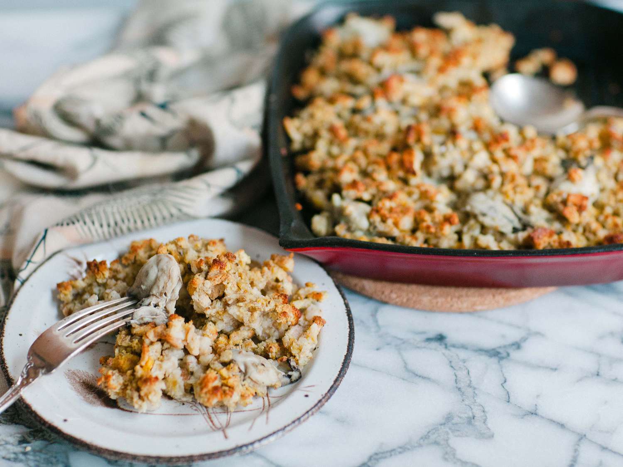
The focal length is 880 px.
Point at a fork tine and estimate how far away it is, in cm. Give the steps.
Pixel: (90, 311)
Opposite edges: (56, 324), (131, 297)
Size in the image = sqrt((131 - 56)^2 + (324 - 297)^2) = 80 px
True size: about 3.8 cm
Depth = focal length * true size / size in the image = 880 * 3.8 / 80 = 41.8 cm
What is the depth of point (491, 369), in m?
0.46
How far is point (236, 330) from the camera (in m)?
0.43
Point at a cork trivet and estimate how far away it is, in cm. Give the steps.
Pixel: (439, 294)
Opposite edges: (331, 273), (553, 290)
Size in the image = sqrt((553 - 331)^2 + (290 - 273)^2) = 223 px
True size: about 12.2 cm
Depth = focal length * true size / size in the image = 880 * 12.2 / 223 = 48.1 cm
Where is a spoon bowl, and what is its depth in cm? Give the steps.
Pixel: (534, 103)
Opposite edges: (491, 90), (580, 115)
Size in the image = sqrt((580 - 491)^2 + (115 - 90)^2) = 92 px
True size: about 6.2 cm
Depth = focal length * true size / size in the image = 880 * 6.2 / 92 = 59.3 cm
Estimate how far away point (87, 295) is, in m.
0.45
